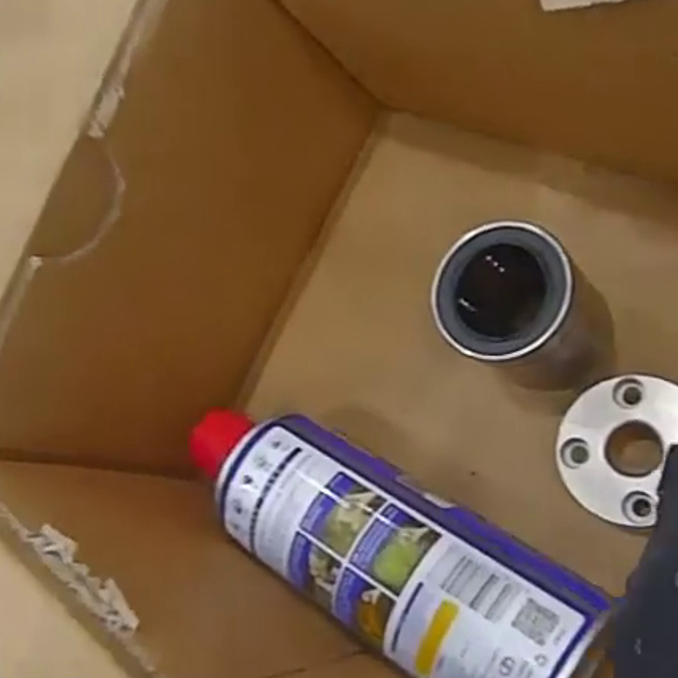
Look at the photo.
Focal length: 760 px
[request] Because of the round metal flange, which side of the frame is the safe lane, left or right?
[reply] left
[request] Someone meant to say 'the left one' of the cylinder near (x=505, y=310) and the round metal flange, as the camera sees them, but said 'the right one' by mistake. Which did they intend, the round metal flange or the cylinder near (x=505, y=310)?
[reply] the cylinder
[request] If you cropped rows off the top of the photo one at a time, which of the round metal flange or the cylinder near (x=505, y=310) would disappear first?
[reply] the cylinder
[request] Which way, left or right, should the robot turn its wrist to bring the cylinder near (x=505, y=310) to the middle of the picture?
[reply] right
